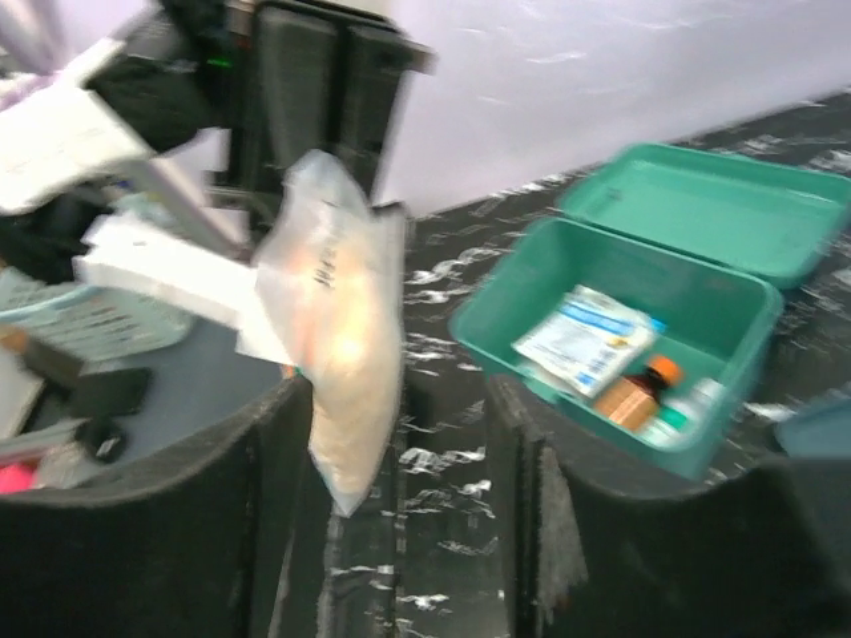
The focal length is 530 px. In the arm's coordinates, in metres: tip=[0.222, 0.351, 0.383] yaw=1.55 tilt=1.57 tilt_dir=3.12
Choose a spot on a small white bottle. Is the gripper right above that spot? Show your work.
Small white bottle: at (678, 415)
Where the gripper would land: (578, 616)
Error right in the image ≈ 0.113 m
Error up in the image ≈ 0.128 m
Image right, in the arm's axes = (cos(yaw), sin(yaw)) = (cos(1.55), sin(1.55)) = (0.021, 1.000)
Image up, in the arm's axes = (-sin(yaw), cos(yaw)) = (-1.000, 0.021)
Move = error right × image right + error up × image up = 0.113 × (0.021, 1.000) + 0.128 × (-1.000, 0.021) = (-0.126, 0.116) m
New position = tip + move = (0.222, 0.351) + (-0.126, 0.116) = (0.096, 0.467) m
Length of the move = √((-0.126)² + 0.116²) = 0.171 m
Lined up (within 0.02 m)? 0.171 ≥ 0.02, so no
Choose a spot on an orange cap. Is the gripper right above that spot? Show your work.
Orange cap: at (669, 371)
Where the gripper would land: (578, 616)
Error right in the image ≈ 0.119 m
Error up in the image ≈ 0.176 m
Image right, in the arm's axes = (cos(yaw), sin(yaw)) = (cos(1.55), sin(1.55)) = (0.021, 1.000)
Image up, in the arm's axes = (-sin(yaw), cos(yaw)) = (-1.000, 0.021)
Move = error right × image right + error up × image up = 0.119 × (0.021, 1.000) + 0.176 × (-1.000, 0.021) = (-0.174, 0.123) m
New position = tip + move = (0.222, 0.351) + (-0.174, 0.123) = (0.048, 0.474) m
Length of the move = √((-0.174)² + 0.123²) = 0.213 m
Lined up (within 0.02 m)? 0.213 ≥ 0.02, so no
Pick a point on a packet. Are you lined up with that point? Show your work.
Packet: at (592, 335)
Where the gripper would land: (578, 616)
Error right in the image ≈ 0.064 m
Error up in the image ≈ 0.226 m
Image right, in the arm's axes = (cos(yaw), sin(yaw)) = (cos(1.55), sin(1.55)) = (0.021, 1.000)
Image up, in the arm's axes = (-sin(yaw), cos(yaw)) = (-1.000, 0.021)
Move = error right × image right + error up × image up = 0.064 × (0.021, 1.000) + 0.226 × (-1.000, 0.021) = (-0.225, 0.069) m
New position = tip + move = (0.222, 0.351) + (-0.225, 0.069) = (-0.003, 0.420) m
Length of the move = √((-0.225)² + 0.069²) = 0.235 m
Lined up (within 0.02 m)? 0.235 ≥ 0.02, so no
